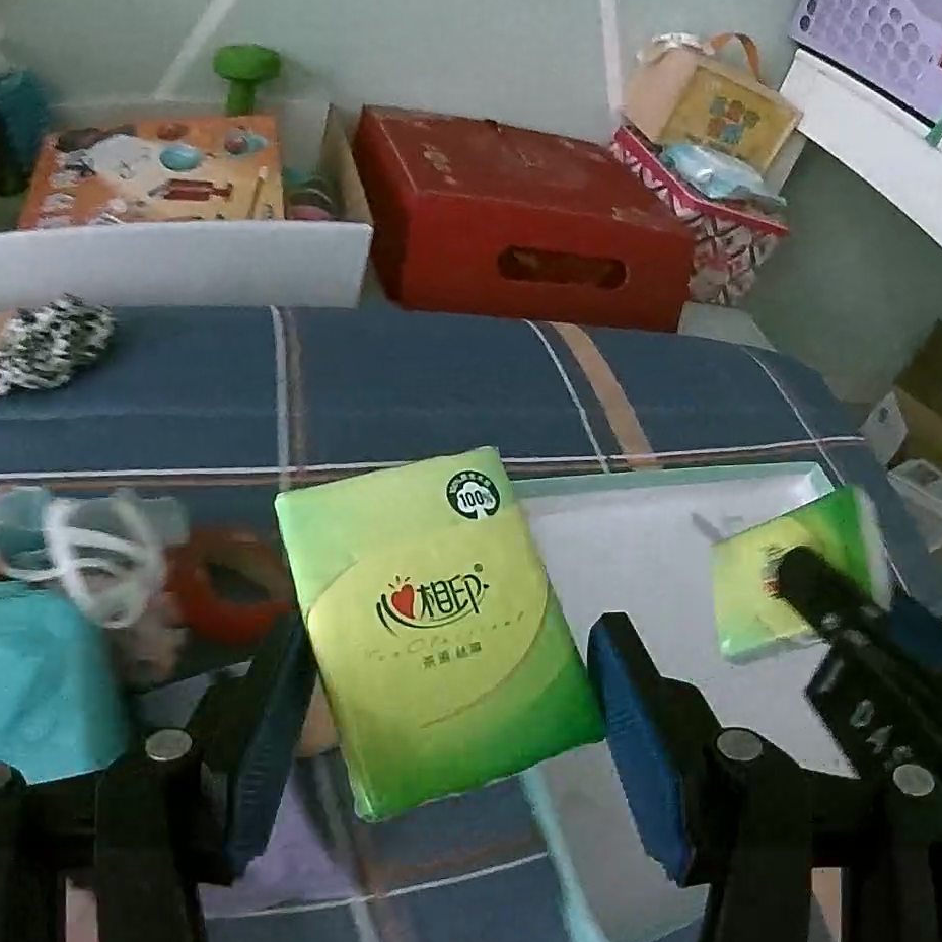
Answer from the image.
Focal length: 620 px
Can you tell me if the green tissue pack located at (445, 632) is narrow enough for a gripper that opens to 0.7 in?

no

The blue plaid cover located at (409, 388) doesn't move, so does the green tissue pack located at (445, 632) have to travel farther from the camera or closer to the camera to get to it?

farther

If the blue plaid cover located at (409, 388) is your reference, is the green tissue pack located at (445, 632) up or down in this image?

down

